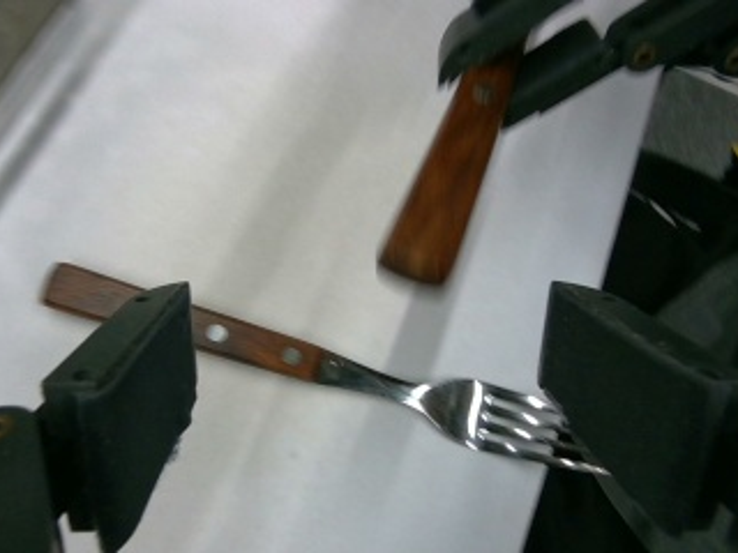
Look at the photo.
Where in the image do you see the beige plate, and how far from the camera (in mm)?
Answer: I can't tell, because I don't see any beige plate.
